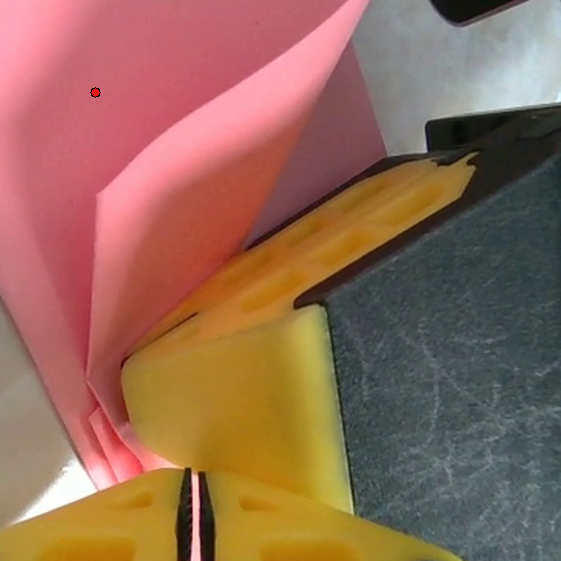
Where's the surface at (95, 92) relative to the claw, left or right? left
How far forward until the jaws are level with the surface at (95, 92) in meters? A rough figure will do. 0.03 m
